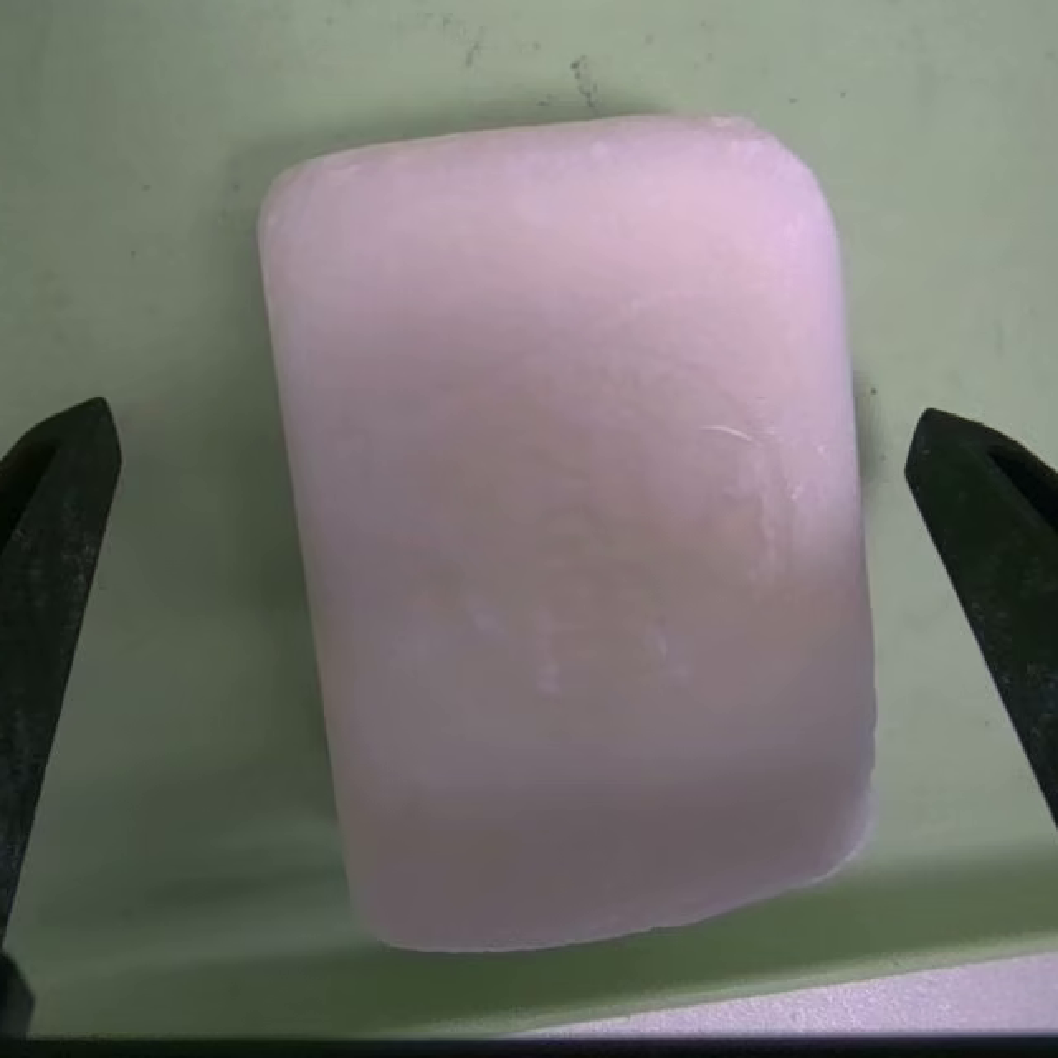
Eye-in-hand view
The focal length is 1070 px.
Could a parallel gripper set to 100 millimetres close around the pale pinkish-white soap bar?
A: No B: Yes
B
how far away is the pale pinkish-white soap bar from the camera in this shot
A: 106 millimetres B: 74 millimetres C: 52 millimetres
A
Estimate the physical length of the pale pinkish-white soap bar from the picture.
A: 85 millimetres B: 578 millimetres C: 161 millimetres D: 305 millimetres
A
